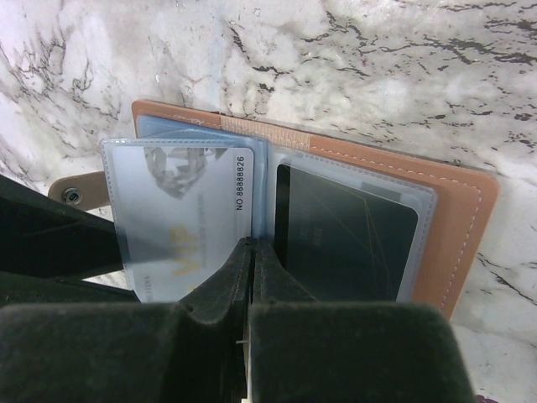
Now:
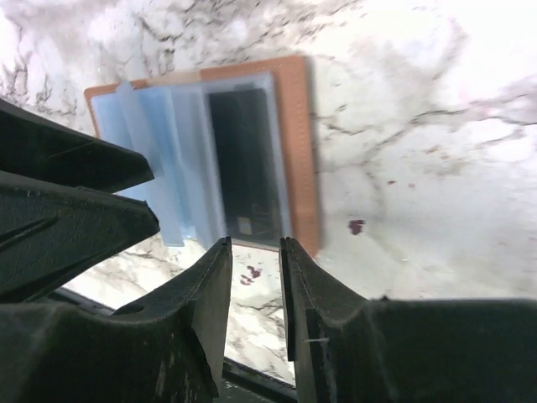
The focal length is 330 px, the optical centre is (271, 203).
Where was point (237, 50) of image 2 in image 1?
[378, 123]
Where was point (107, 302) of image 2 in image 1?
hidden
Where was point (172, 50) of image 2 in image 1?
[270, 88]
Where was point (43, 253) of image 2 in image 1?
moved
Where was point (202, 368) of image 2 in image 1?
on the gripper
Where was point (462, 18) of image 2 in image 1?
out of view
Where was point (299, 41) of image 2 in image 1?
[498, 147]
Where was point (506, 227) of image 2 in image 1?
out of view
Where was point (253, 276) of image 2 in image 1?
hidden
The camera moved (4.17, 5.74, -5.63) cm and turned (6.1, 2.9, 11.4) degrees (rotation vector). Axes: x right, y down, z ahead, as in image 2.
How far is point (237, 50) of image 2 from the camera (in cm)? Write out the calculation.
In image 1: (378, 123)
Lens distortion: small
Without the rotation = (378, 123) rotated by (-6.1, -2.9, -11.4) degrees = (344, 143)
Shift in x = 344 - 237 = 107 px
Pixels from centre = 344 - 271 = 73 px
Depth = (focal length * move right - pixels from centre * move ahead) / shift = (330 * 4.17 - 73 * (-5.63)) / 107 = (1376.1 - (-410.99)) / 107 = 1787.09 / 107 = 16.7 cm
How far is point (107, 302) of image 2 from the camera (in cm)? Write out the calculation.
In image 1: hidden, so can't triangulate
Depth ~ 32.8 cm
